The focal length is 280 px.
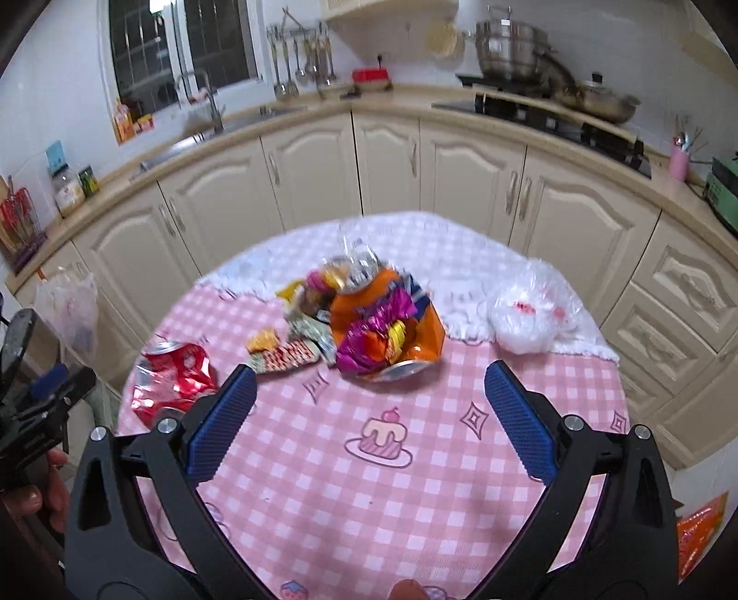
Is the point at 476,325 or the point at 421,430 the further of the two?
the point at 476,325

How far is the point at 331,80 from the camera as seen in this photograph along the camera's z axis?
144.8 centimetres

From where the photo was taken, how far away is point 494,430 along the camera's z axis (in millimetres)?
199

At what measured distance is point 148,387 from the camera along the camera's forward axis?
0.681 ft

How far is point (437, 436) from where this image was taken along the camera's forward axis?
0.671 ft

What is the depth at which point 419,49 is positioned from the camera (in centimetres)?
118.5

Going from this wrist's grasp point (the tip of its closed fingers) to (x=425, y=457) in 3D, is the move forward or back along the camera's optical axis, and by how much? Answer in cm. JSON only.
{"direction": "forward", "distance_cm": 6.3}

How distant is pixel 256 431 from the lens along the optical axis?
0.216 m

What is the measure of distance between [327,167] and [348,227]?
2.950 feet

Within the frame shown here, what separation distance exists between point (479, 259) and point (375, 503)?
30.7 centimetres

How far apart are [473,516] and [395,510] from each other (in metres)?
0.060

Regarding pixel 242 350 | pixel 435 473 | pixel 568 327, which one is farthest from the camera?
pixel 242 350

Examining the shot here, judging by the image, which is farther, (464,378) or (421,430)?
(464,378)

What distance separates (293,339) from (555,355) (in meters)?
0.271

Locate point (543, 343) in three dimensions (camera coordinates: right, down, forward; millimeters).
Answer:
(160, 54, 226)

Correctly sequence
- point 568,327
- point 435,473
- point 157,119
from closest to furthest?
1. point 435,473
2. point 568,327
3. point 157,119

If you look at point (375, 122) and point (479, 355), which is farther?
point (375, 122)

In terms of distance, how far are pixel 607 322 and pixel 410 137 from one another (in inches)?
36.53

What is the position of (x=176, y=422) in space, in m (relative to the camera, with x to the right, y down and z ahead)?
(-0.059, 0.042, 0.064)

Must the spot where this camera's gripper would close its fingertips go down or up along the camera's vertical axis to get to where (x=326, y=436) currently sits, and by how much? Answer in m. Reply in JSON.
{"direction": "down", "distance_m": 0.090}

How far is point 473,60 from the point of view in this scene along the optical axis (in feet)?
3.322

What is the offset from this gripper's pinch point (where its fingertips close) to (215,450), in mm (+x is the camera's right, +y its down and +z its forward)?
(-52, 17, -58)

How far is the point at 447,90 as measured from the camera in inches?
48.89

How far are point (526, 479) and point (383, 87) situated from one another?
74.04 inches

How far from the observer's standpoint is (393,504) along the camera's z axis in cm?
16.6

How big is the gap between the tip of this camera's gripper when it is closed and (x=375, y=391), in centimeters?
12.6

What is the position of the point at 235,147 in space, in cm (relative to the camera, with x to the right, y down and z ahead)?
(-51.0, -51.9, 90.1)
